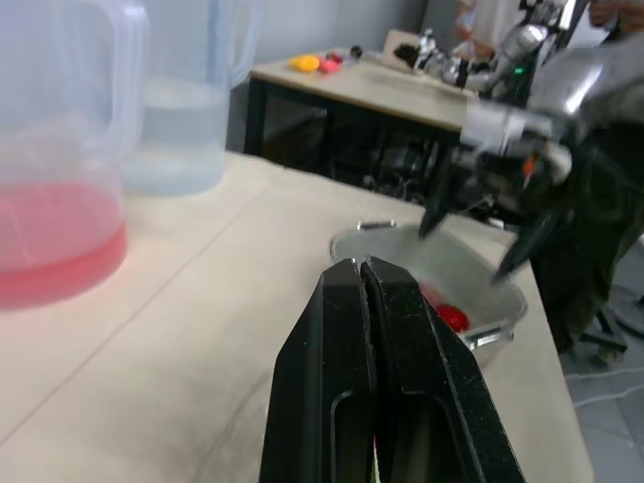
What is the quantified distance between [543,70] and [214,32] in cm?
36.3

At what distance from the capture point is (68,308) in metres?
0.344

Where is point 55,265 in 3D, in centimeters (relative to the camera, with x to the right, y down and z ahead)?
(-22.5, 1.9, 33.1)

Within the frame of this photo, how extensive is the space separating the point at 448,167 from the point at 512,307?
0.130 metres

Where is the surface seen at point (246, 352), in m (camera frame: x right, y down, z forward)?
(-0.064, 0.093, 0.335)

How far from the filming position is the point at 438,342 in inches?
2.52

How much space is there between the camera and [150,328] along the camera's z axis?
0.341 metres

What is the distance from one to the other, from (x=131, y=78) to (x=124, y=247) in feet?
0.627

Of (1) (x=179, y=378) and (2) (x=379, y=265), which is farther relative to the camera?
(1) (x=179, y=378)

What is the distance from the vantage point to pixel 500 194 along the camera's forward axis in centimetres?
31.8

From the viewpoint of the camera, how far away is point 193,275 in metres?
0.408

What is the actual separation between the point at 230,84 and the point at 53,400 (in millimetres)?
439

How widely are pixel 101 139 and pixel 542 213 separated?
34.1cm

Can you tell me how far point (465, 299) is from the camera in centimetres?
39.2

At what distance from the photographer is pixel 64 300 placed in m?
0.350

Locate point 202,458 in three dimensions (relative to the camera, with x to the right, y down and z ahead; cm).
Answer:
(-7.7, 14.0, 25.4)

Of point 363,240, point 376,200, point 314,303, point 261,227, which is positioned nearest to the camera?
point 314,303

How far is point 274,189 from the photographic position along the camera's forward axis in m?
0.604

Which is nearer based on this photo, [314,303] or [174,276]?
[314,303]

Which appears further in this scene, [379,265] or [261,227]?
[261,227]

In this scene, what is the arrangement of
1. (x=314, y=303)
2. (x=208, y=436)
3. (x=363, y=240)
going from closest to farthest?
(x=314, y=303)
(x=208, y=436)
(x=363, y=240)

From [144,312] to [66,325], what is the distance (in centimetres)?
6.0

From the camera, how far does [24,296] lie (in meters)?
0.330
